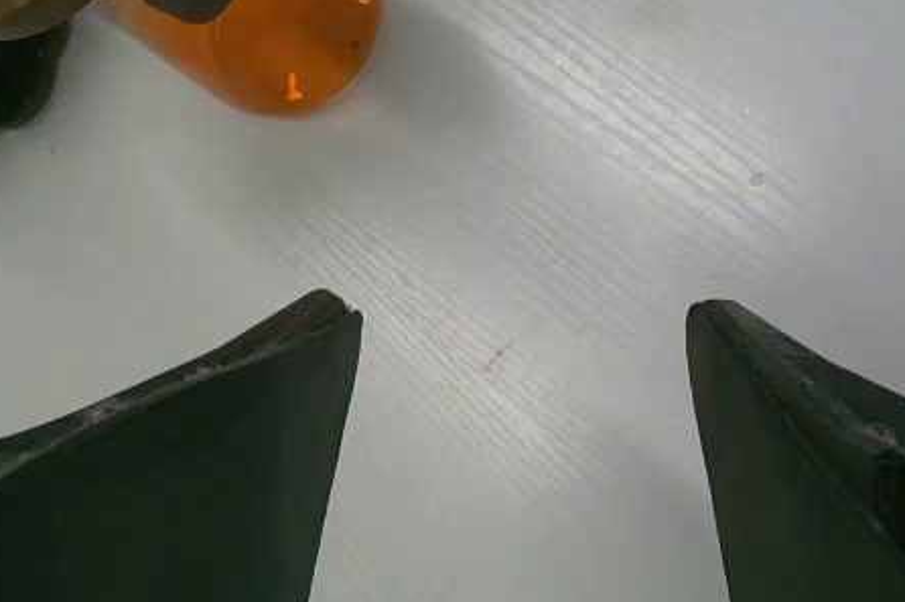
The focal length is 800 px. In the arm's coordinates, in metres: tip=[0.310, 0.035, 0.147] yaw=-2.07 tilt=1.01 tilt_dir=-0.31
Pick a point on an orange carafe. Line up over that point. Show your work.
Orange carafe: at (291, 41)
Where the gripper would land: (638, 310)
Gap right in the image ≈ -0.118 m
Gap up in the image ≈ 0.096 m
Image right, in the arm's axes = (cos(yaw), sin(yaw)) = (cos(-2.07), sin(-2.07)) = (-0.479, -0.878)
Image up, in the arm's axes = (-sin(yaw), cos(yaw)) = (0.878, -0.479)
Move = gap right × image right + gap up × image up = -0.118 × (-0.479, -0.878) + 0.096 × (0.878, -0.479) = (0.141, 0.058) m
Goal = tip + move = (0.310, 0.035) + (0.141, 0.058) = (0.451, 0.093) m
Distance to move = √(0.141² + 0.058²) = 0.152 m
Lined up before moving (within 0.02 m)? 0.152 ≥ 0.02, so no
